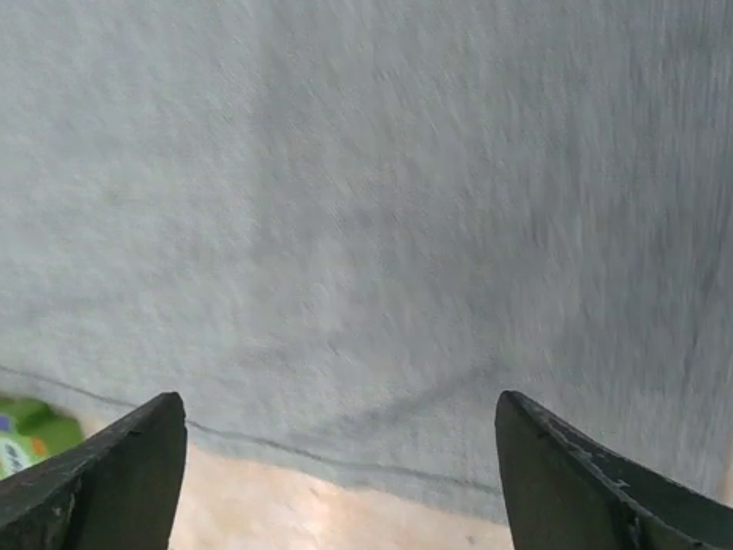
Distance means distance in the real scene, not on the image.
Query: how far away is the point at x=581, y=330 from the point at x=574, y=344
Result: 0.2 inches
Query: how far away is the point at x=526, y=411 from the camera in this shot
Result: 5.0 inches
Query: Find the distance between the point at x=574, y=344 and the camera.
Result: 6.6 inches
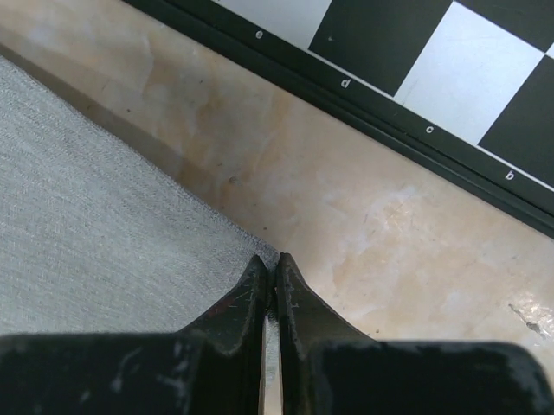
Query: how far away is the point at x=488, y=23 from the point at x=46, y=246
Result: 9.2 inches
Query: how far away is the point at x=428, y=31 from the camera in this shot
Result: 5.0 inches
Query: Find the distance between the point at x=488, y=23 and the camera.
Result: 4.8 inches
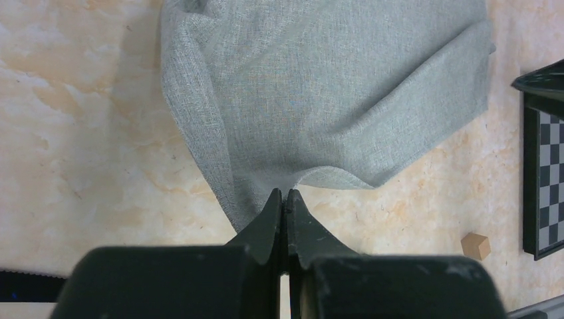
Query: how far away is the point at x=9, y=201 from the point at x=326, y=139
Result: 9.5 inches
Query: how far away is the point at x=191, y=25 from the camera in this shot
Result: 8.0 inches
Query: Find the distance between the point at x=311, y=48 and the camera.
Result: 10.8 inches
